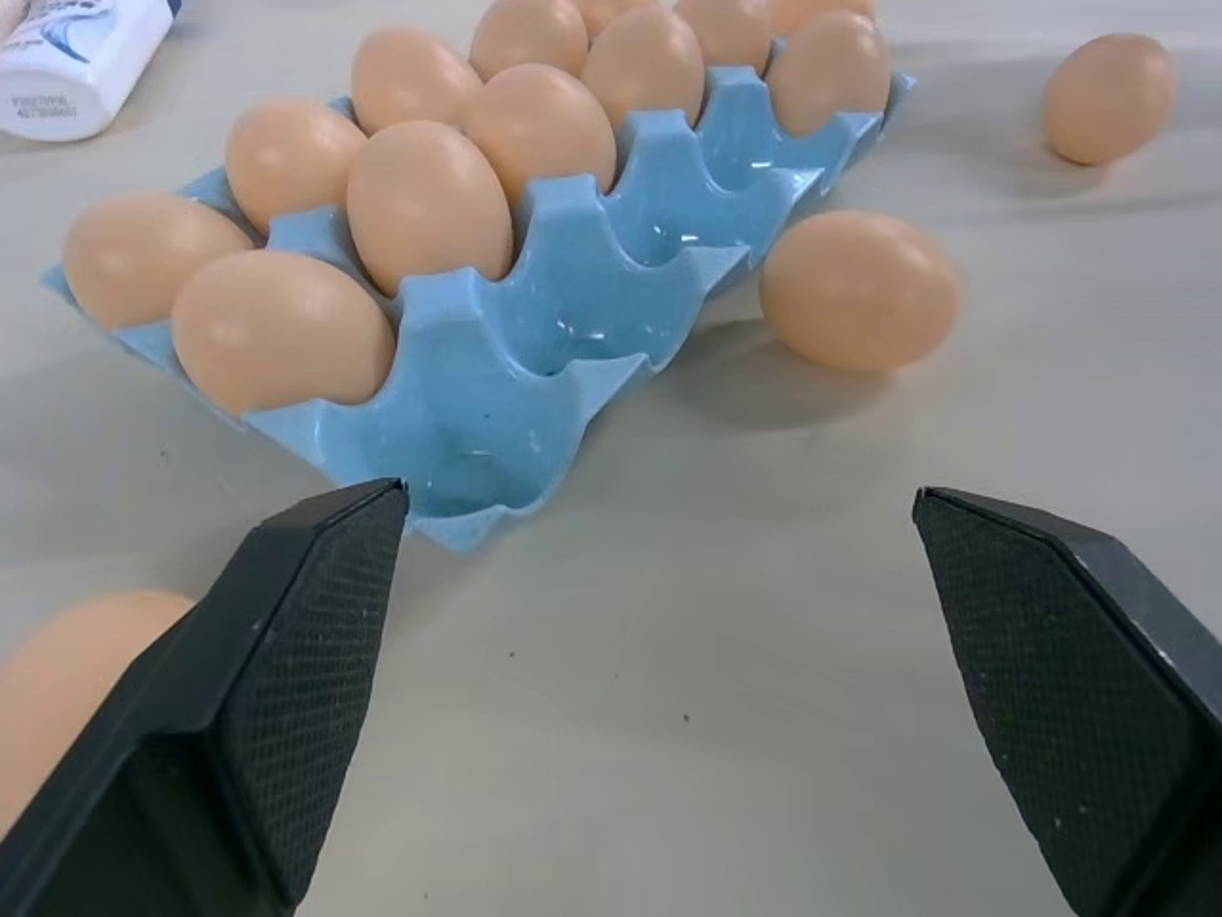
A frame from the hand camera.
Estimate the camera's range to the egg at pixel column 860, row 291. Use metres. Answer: 0.179 m
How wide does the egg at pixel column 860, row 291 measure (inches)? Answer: 1.9 in
